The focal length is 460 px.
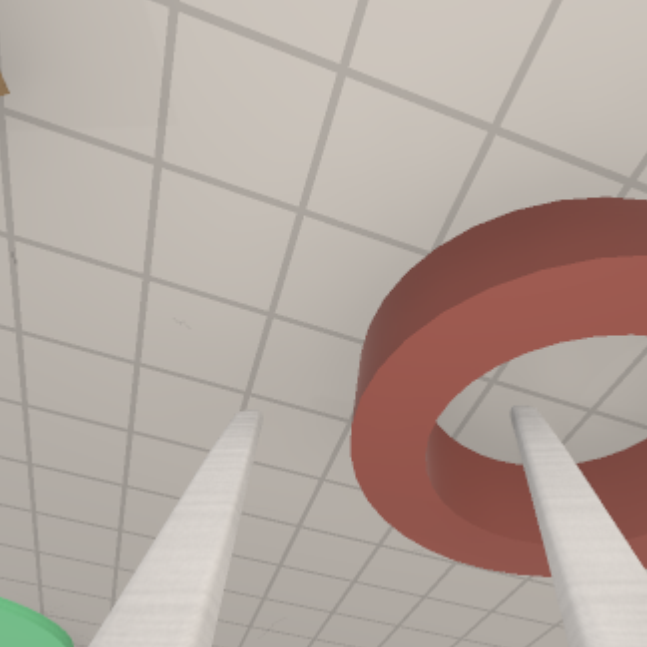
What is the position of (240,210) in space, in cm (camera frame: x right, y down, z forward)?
(-1.8, -2.7, 10.4)

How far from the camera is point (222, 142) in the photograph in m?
0.094

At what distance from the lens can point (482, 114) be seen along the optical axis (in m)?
0.081

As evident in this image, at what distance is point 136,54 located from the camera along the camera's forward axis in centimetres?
8.6

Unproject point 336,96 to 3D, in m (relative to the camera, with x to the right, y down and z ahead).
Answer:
(0.003, -0.045, 0.084)

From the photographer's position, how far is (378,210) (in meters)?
0.098

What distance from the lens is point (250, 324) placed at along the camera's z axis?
0.126 metres

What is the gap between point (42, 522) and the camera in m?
0.208

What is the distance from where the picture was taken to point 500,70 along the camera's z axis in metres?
0.075

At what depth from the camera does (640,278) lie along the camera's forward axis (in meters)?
0.072

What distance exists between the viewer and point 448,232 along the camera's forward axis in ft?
0.323
